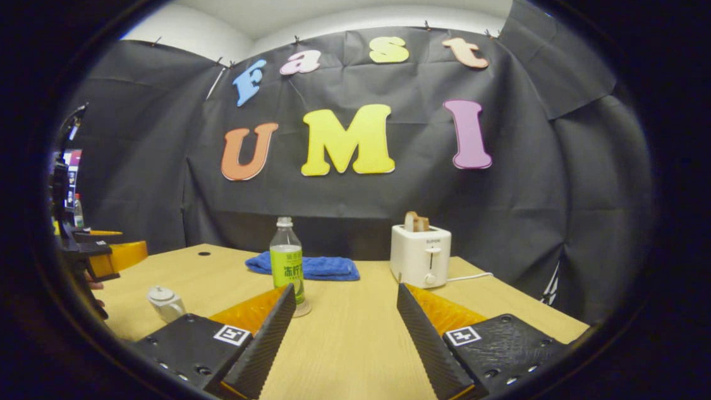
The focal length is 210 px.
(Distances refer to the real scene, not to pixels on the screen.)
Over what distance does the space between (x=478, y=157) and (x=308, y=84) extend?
79.6 centimetres

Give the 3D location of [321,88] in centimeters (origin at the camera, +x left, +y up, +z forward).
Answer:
(14.3, 56.5, 80.1)

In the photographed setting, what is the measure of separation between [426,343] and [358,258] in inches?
27.14

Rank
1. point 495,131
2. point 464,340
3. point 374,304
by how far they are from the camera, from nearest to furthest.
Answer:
point 464,340, point 374,304, point 495,131

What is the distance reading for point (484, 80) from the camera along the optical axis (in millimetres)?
634

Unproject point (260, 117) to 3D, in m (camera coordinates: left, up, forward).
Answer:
(0.441, 0.456, 0.849)

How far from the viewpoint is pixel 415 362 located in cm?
19.6

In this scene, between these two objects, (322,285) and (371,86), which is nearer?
(322,285)

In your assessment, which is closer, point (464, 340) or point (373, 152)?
point (464, 340)

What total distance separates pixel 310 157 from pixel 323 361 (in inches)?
29.21

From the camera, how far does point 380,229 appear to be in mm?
728

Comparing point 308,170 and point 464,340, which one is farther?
point 308,170

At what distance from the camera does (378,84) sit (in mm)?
756

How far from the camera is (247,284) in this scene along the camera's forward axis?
0.447 meters

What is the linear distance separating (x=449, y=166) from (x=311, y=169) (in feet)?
1.674

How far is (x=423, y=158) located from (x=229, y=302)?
2.493 ft

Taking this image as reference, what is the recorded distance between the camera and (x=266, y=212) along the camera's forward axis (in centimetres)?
79.0

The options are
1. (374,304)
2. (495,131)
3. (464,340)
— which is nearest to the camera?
(464,340)

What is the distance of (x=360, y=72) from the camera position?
2.545 feet

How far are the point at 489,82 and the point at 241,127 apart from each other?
1174 mm

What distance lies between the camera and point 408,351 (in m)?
0.228

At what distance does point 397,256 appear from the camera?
0.550m

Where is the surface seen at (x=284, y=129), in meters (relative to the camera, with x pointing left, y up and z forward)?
(0.300, 0.347, 0.813)
